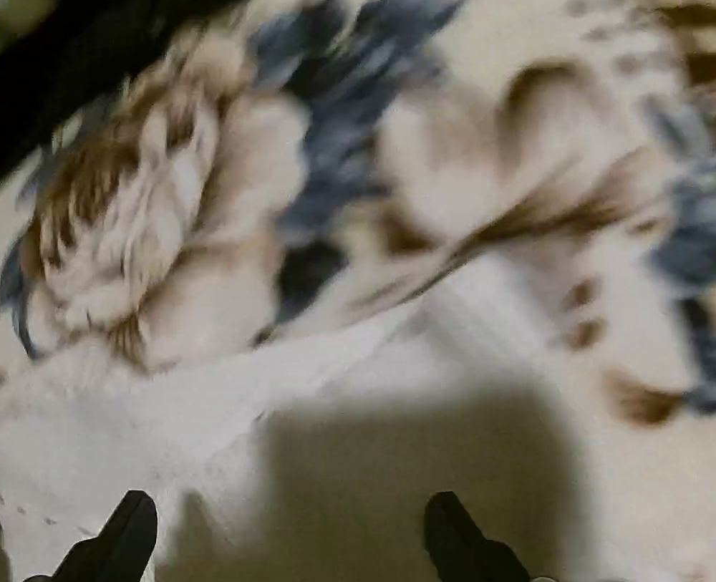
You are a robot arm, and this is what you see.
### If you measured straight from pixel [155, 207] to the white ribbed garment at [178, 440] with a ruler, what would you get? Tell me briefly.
Best guess: 4.2 inches.

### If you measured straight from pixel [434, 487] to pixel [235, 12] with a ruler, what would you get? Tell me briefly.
Best guess: 9.4 inches.

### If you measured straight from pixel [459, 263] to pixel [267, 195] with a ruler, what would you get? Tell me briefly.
Best guess: 3.1 inches.

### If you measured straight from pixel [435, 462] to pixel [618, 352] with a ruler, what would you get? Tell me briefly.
Best guess: 2.9 inches.

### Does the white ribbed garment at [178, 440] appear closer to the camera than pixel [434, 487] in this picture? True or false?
False

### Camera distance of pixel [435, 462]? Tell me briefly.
Somewhere near 5.4 inches.

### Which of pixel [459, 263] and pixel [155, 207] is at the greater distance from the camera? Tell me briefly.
Pixel [155, 207], by depth.

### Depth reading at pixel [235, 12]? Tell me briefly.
7.7 inches.

